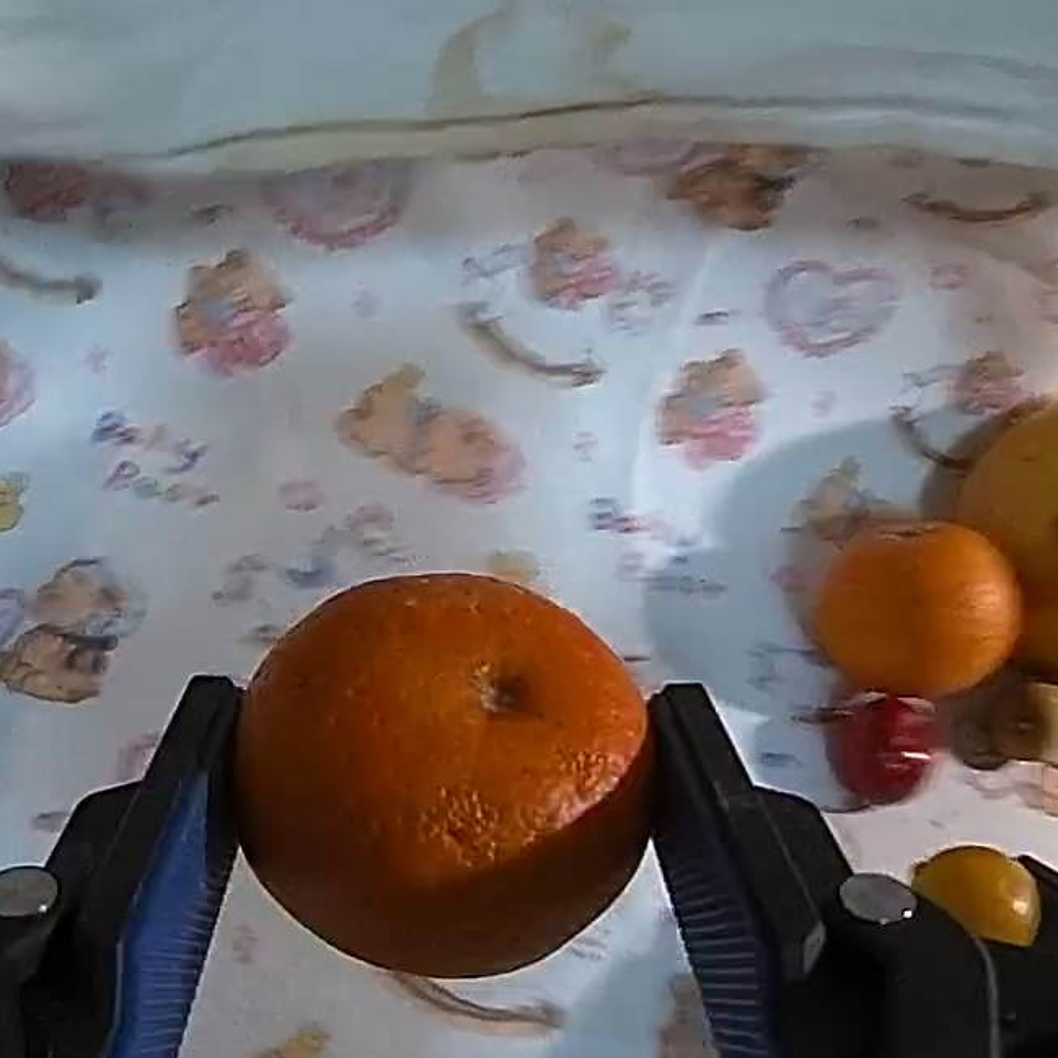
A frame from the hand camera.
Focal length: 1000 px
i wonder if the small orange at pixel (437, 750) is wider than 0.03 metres yes
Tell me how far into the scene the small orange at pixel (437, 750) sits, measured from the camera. around 0.097 metres
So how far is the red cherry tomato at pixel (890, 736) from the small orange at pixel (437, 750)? around 0.160 metres
